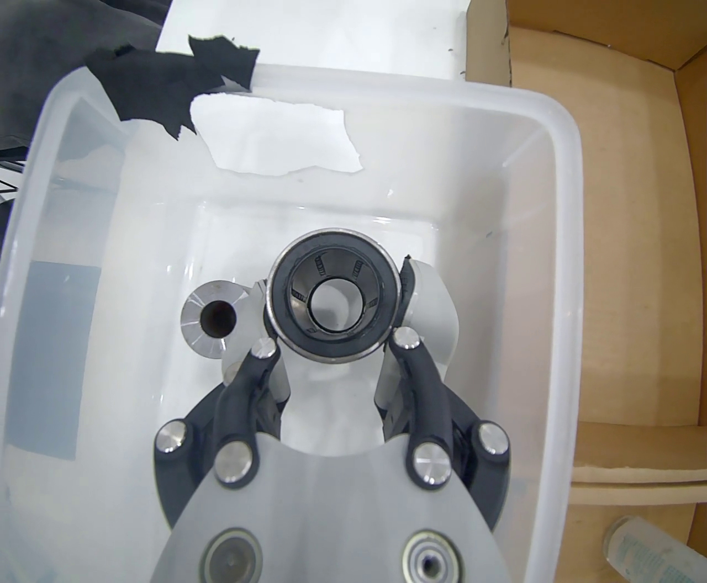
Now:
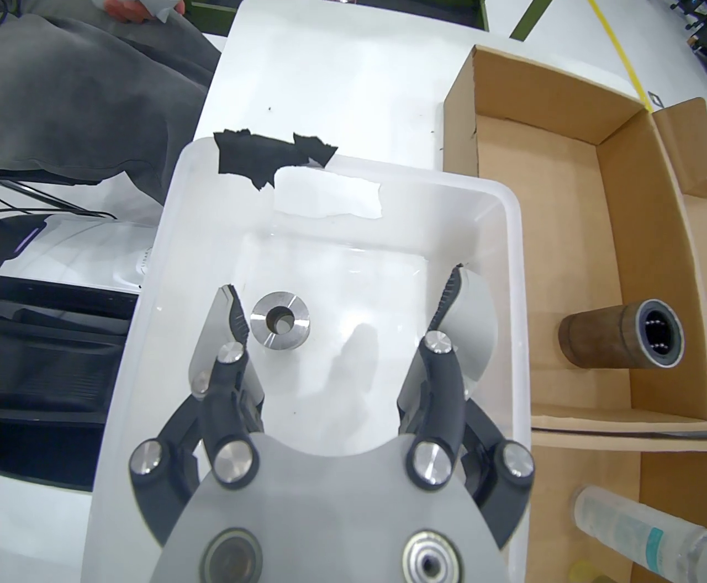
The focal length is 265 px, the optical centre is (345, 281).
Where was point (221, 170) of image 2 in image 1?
[121, 116]
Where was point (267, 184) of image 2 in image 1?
[183, 129]
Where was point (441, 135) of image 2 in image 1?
[462, 55]
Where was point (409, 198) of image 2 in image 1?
[395, 134]
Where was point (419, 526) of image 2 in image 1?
on the gripper
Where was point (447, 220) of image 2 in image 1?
[461, 169]
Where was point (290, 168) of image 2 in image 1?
[204, 97]
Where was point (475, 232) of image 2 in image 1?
[504, 185]
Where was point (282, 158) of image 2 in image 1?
[184, 83]
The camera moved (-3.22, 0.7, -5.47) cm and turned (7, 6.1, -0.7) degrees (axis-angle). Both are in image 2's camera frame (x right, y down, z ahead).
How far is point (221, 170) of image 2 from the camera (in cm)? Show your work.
Match in image 1: (121, 116)
Lens distortion: too large to triangulate
Depth ≈ 16.1 cm
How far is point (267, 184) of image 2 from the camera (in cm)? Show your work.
Match in image 1: (183, 129)
Lens distortion: small
Corrected for the turn = (183, 129) rotated by (-7, -6.1, 0.7) degrees = (155, 158)
Parallax in x = 155 - 267 = -112 px
Pixels from centre = 155 - 345 = -190 px
Depth = (focal length · move right - pixels from centre · move ahead) / parallax = (265 · (-3.22) - (-190) · (-5.47)) / (-112) = (-853.3 - 1039.3) / (-112) = -1892.6 / (-112) = 16.9 cm
